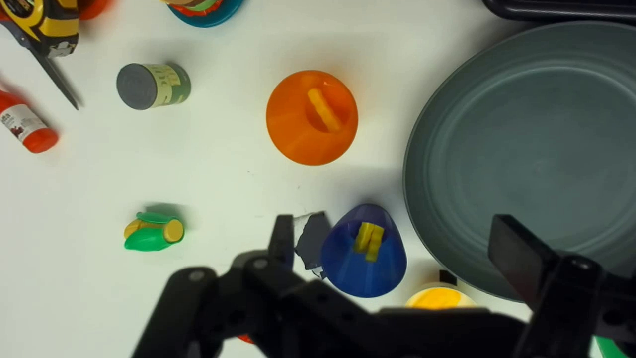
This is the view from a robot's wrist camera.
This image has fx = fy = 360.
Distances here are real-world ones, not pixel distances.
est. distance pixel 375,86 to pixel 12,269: 59.8 cm.
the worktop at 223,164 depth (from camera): 42.1 cm.
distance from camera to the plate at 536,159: 34.5 cm.
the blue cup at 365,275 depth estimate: 36.1 cm.
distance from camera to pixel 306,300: 9.1 cm.
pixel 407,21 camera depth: 33.8 cm.
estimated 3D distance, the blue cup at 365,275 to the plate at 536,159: 19.7 cm.
